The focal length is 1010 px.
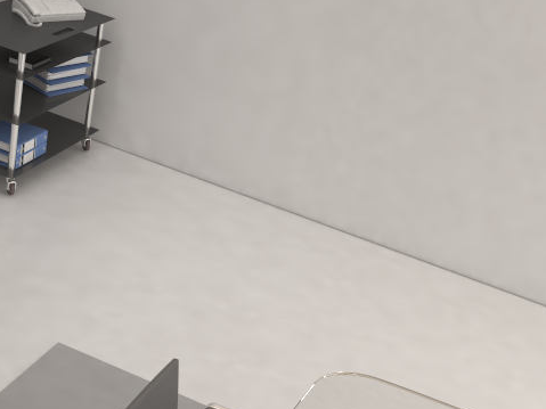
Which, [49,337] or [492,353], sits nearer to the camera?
[49,337]

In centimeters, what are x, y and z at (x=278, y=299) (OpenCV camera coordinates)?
(3, 50, 529)

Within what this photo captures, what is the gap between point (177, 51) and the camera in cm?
616

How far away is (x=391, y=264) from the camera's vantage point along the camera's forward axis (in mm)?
5919

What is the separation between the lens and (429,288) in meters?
5.75

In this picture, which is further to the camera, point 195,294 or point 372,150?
point 372,150

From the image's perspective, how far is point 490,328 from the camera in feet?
18.0

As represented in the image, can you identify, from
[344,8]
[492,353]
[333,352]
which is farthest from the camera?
[344,8]

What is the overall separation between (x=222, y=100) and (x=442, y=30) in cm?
138

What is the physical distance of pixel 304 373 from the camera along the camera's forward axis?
4.73 meters

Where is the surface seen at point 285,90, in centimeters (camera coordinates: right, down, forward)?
(7, -66, 599)

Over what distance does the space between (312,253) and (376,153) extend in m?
0.69

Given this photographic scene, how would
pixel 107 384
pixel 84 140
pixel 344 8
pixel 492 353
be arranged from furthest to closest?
pixel 84 140
pixel 344 8
pixel 492 353
pixel 107 384

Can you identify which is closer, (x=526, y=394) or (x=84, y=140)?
(x=526, y=394)

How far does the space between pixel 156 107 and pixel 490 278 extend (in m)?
2.28

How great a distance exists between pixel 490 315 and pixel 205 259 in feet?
5.28

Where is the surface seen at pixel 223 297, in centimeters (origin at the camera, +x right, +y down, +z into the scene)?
(-25, 48, 517)

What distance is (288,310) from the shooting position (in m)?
5.20

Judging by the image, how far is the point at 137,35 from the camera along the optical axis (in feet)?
20.4

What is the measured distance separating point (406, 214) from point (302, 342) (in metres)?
1.36

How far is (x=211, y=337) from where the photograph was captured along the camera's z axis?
482cm

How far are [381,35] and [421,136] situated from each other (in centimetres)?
60

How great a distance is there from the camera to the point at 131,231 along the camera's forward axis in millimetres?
5584
